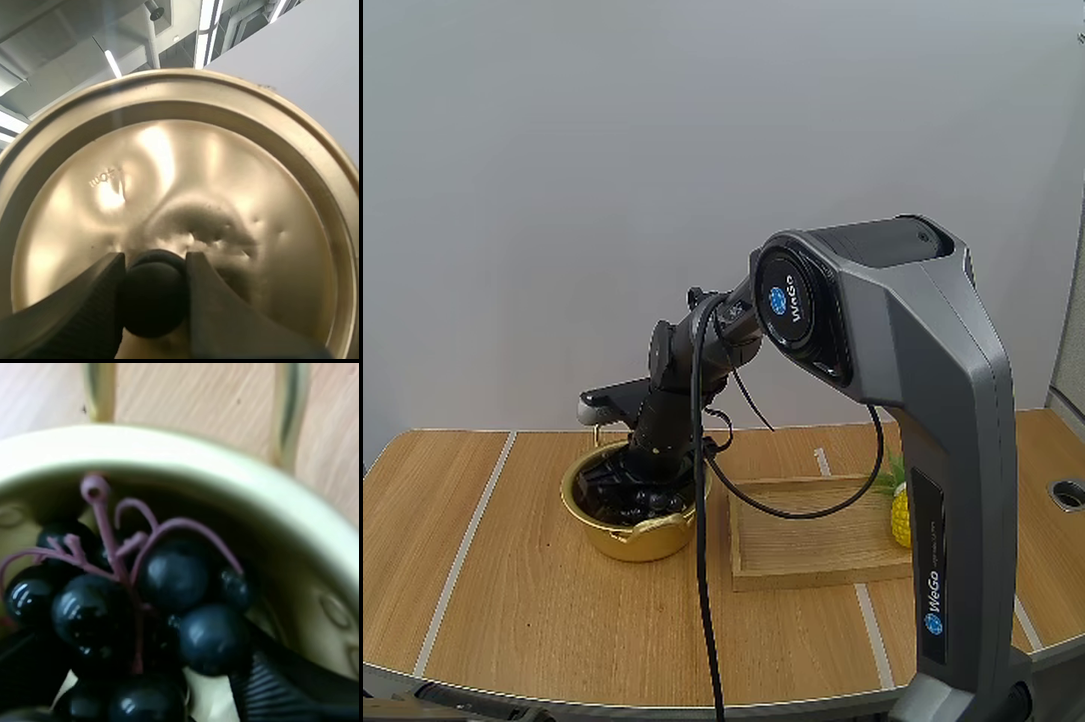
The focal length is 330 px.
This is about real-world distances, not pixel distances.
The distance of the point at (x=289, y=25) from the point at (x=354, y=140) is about 20.3cm.
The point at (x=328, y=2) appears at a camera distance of 50.0cm.
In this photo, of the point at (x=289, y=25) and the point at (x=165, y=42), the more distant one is the point at (x=165, y=42).
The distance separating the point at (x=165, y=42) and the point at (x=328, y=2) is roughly 183.2cm.
